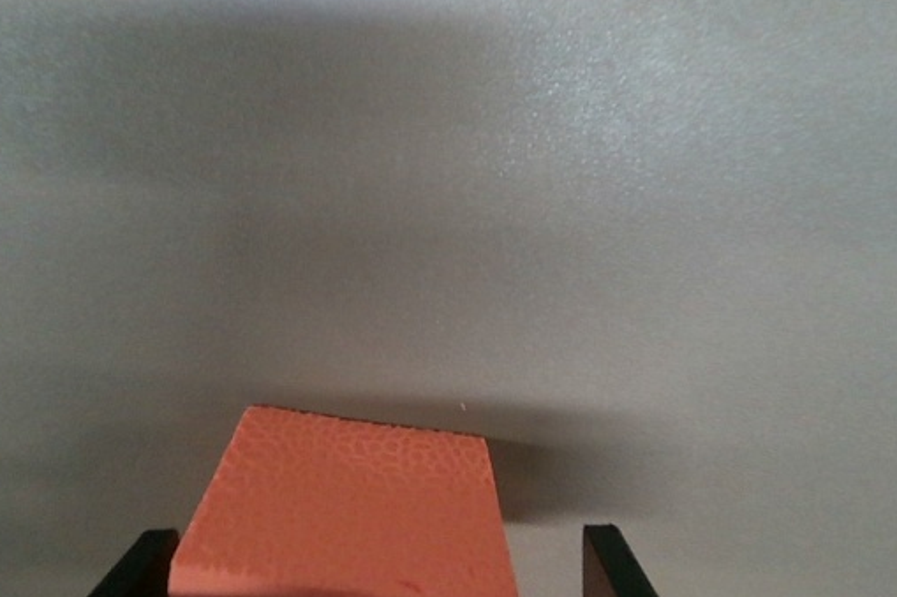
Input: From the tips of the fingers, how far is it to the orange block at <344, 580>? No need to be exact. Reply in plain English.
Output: The Euclidean distance from the gripper fingertips to the orange block at <344, 580> is 2 in.
